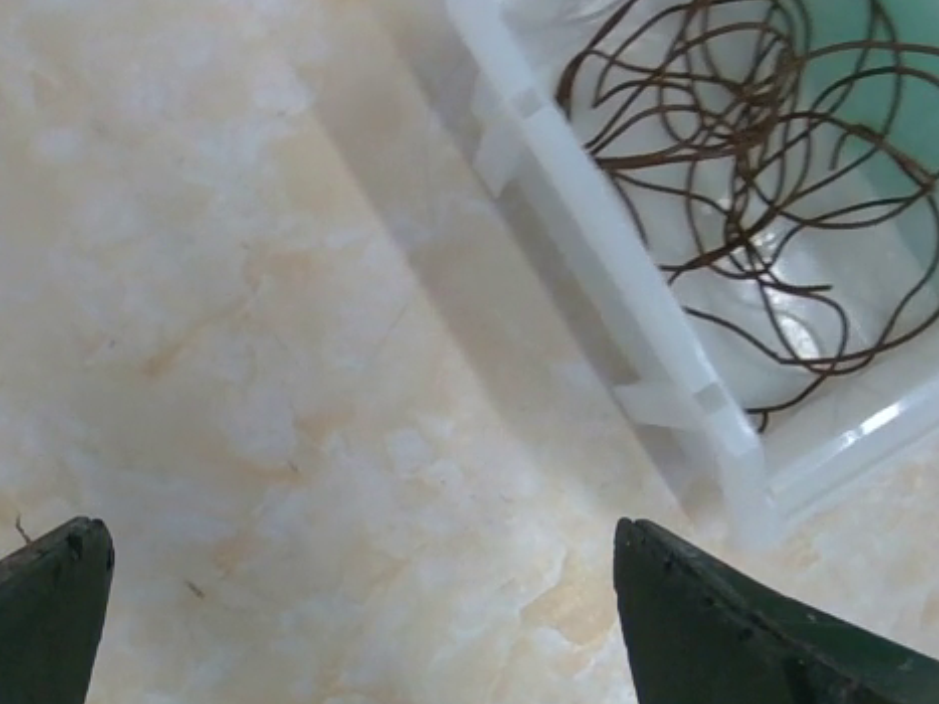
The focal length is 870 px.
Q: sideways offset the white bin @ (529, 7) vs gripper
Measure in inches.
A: 1.8 in to the right
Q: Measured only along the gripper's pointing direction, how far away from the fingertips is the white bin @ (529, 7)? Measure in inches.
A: 5.8 in
